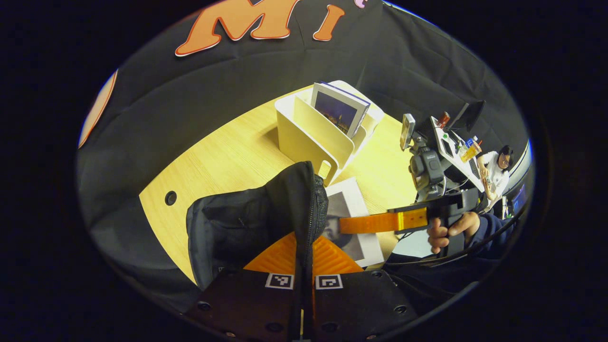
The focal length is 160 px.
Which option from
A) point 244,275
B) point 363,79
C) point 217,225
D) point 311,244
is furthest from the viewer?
point 363,79

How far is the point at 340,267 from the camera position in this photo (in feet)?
0.26

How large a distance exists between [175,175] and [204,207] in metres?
0.27

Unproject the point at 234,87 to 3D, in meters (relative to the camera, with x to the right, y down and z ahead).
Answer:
(-0.238, -0.338, 0.409)

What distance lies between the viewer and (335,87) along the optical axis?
1.065 feet

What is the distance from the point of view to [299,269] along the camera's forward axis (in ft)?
0.25

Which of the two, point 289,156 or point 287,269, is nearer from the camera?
point 287,269

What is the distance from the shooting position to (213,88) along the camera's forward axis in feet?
1.13

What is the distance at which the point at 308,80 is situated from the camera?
65.3 centimetres

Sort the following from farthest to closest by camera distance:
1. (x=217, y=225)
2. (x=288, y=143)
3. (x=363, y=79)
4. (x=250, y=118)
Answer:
1. (x=363, y=79)
2. (x=250, y=118)
3. (x=288, y=143)
4. (x=217, y=225)

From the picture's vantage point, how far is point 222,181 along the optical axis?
40.9 centimetres

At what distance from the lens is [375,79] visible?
0.81 m

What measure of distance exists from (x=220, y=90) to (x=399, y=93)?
1.16m

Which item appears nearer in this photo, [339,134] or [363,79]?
[339,134]

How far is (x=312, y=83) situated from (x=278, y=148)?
1.738 feet

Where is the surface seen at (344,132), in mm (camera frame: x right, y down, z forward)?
(110, -125, 385)

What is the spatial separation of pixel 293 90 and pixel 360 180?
588 millimetres

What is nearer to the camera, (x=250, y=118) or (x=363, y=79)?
(x=250, y=118)

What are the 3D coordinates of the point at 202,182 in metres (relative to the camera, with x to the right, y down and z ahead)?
(-0.315, 0.031, 0.400)

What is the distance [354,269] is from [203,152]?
571 millimetres

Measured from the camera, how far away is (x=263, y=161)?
0.46 meters

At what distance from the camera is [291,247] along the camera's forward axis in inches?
4.07

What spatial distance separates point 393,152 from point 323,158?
0.38 metres
